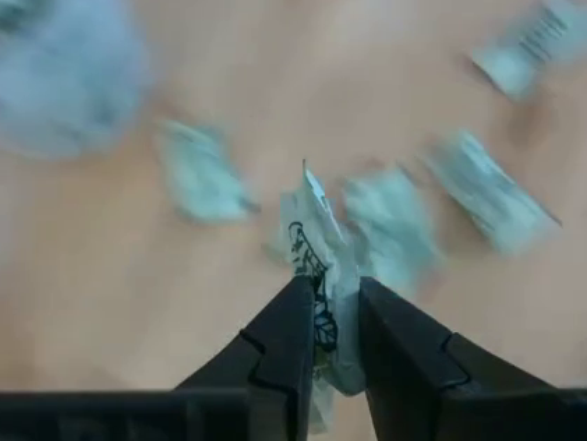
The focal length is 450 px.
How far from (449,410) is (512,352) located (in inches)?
5.61

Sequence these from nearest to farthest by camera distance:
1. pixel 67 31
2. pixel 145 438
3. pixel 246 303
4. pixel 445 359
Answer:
pixel 145 438 → pixel 445 359 → pixel 67 31 → pixel 246 303

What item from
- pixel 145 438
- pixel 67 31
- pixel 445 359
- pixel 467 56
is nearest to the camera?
pixel 145 438

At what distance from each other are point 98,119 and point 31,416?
0.193 metres

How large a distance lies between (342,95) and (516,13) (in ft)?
0.319

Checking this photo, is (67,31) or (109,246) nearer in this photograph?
(67,31)

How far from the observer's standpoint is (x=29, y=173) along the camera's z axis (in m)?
0.225

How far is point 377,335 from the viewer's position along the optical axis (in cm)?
8.5

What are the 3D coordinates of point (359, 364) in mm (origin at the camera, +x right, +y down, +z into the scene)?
(14, 31, 96)

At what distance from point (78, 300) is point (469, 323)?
16.8cm

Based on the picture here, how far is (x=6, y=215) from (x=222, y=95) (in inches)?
4.70

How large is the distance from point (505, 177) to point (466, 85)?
0.169 ft

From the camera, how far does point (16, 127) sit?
18.1cm

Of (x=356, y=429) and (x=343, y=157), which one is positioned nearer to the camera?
(x=356, y=429)

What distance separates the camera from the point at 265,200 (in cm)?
20.8

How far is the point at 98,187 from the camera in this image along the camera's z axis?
219 millimetres

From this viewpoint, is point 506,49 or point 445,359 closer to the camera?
point 445,359

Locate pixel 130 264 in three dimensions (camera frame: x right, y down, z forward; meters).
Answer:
(-0.074, 0.020, 0.206)

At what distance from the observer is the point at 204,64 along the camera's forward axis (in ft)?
0.766

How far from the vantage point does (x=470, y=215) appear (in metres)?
0.196

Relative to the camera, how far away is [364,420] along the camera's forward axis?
17.7 centimetres

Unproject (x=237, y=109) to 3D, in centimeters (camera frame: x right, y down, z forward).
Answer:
(-2.7, -5.4, 22.4)

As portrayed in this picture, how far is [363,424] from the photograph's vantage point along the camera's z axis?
177 millimetres
